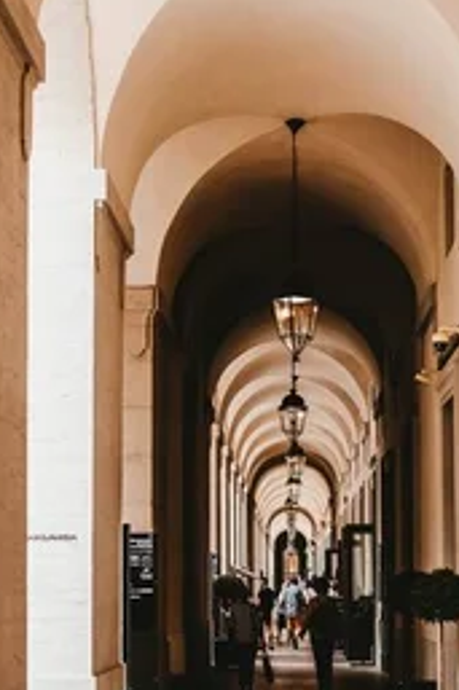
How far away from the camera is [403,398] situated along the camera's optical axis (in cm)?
1978

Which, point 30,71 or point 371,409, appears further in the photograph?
point 371,409

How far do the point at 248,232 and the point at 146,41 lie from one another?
9086mm

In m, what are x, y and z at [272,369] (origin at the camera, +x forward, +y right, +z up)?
(33.66, 0.89, -0.50)

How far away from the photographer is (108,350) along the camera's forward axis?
11679 mm

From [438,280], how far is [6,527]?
8512mm

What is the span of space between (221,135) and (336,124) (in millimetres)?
1102

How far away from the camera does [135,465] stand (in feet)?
51.2

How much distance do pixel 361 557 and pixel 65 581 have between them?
23.5 metres

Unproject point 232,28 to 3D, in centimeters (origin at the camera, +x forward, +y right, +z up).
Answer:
(1176, 2, 227)

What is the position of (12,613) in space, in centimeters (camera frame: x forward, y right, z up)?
(762, -103, -127)

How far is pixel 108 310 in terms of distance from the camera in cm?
1169

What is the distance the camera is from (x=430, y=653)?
618 inches

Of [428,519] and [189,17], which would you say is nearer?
[189,17]

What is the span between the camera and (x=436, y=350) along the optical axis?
14.6 m

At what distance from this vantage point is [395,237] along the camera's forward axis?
17.8 meters

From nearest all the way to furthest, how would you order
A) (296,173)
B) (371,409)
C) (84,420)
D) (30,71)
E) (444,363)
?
(30,71) < (84,420) < (444,363) < (296,173) < (371,409)

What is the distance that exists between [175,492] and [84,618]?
876 centimetres

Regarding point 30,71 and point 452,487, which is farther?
point 452,487

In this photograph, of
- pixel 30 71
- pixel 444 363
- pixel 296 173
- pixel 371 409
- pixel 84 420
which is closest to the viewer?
pixel 30 71

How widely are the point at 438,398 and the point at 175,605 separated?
5113 millimetres

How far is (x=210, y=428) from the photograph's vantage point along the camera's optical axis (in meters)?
25.9

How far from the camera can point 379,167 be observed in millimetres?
16026
